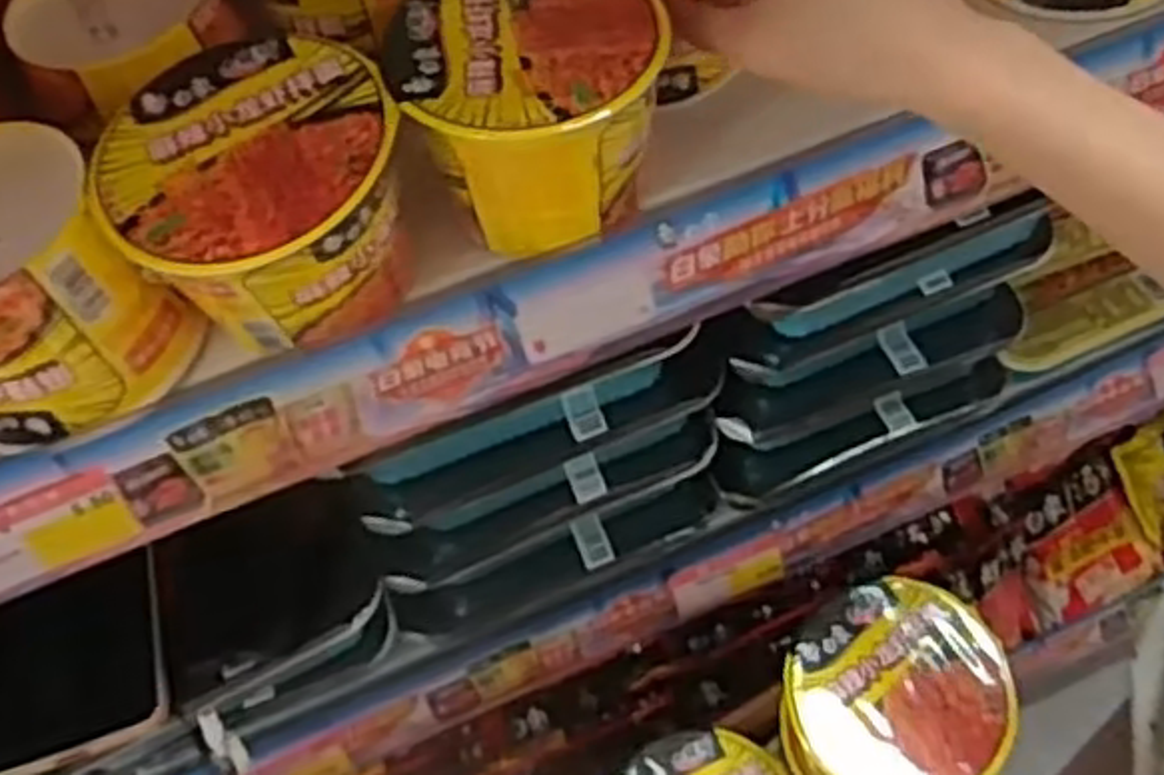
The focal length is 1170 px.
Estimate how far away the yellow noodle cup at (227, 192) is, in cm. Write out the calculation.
Edges: (86, 190), (399, 188)
Physical size ≈ 11.0 cm
Size in pixels = √((399 − 86)² + (190 − 188)²) = 313 px
Distance = focal length × physical size / size in pixels = 1170 × 11.0 / 313 = 41.1 cm
